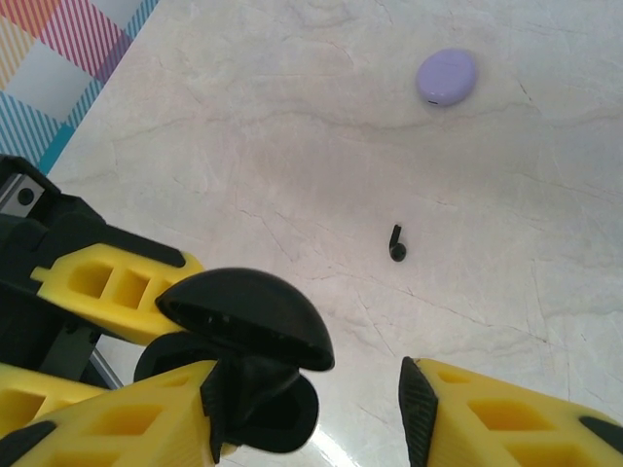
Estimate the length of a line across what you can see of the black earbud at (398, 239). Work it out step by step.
True size ≈ 3.2 cm
Edges: (398, 225), (398, 261)
Size in pixels = 261 - 225 = 36 px
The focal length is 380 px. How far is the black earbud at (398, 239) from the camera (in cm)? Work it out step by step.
Depth = focal length × true size / size in pixels = 380 × 3.2 / 36 = 33.8 cm
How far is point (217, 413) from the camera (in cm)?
8.5
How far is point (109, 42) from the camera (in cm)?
59.3
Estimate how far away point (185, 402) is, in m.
0.068
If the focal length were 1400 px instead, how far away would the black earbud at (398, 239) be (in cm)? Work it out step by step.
Depth = focal length × true size / size in pixels = 1400 × 3.2 / 36 = 124.4 cm
